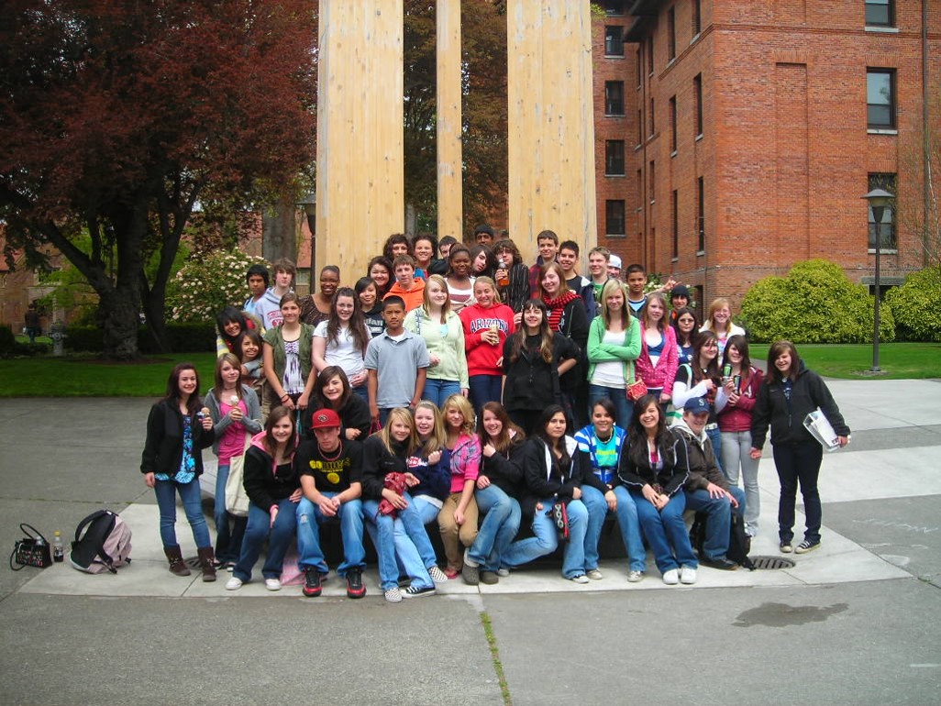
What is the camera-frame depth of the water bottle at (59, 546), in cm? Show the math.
Edge pixels: (58, 530), (58, 562)
True span across the view ≈ 23.0 cm
Apparent span = 562 - 530 = 32 px
Focal length ≈ 940 px
Distance from the camera = focal length * true span / apparent span = 940 * 23.0 / 32 = 675.6 cm
